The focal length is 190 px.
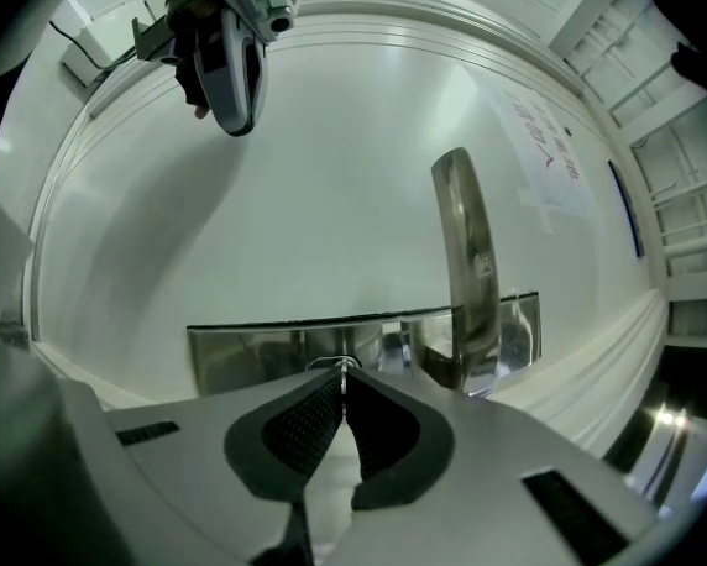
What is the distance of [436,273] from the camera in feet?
0.489

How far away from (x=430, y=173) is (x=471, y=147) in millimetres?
76

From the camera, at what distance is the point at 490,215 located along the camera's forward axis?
0.158 metres

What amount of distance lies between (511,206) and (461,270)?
15.5 centimetres

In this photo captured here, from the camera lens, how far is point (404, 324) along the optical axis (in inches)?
5.19

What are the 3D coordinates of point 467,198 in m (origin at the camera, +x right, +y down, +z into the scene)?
(0.058, -0.043, 0.082)

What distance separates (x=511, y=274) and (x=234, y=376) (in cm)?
26.6

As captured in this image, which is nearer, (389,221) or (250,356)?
(250,356)

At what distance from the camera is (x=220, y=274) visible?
14.0 centimetres

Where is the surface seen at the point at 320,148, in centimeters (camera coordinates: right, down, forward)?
(-3.1, -13.0, 15.6)

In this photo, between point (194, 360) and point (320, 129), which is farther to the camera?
point (320, 129)

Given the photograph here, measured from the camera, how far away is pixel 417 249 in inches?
5.93

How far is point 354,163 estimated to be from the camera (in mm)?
156

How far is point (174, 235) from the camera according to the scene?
141 millimetres

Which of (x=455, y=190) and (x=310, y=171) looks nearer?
(x=455, y=190)

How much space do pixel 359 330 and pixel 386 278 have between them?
1.81 inches

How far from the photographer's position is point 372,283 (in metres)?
0.146
